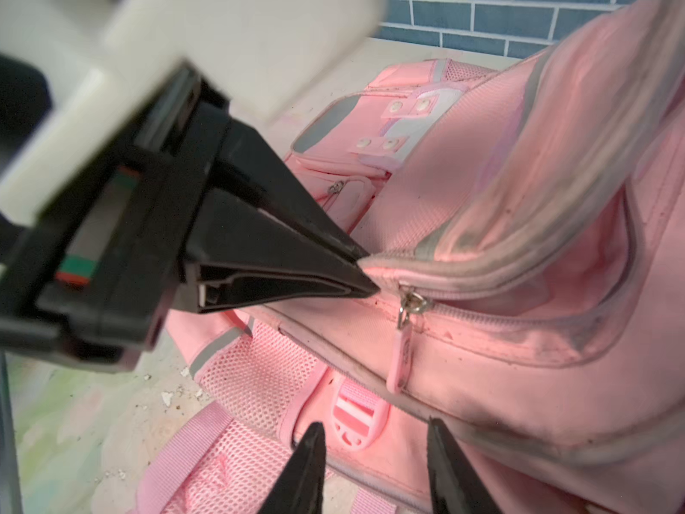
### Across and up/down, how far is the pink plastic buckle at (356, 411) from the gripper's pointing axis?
0.6 cm to the left and 2.9 cm down.

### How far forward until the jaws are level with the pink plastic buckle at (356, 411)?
Approx. 3.2 cm.

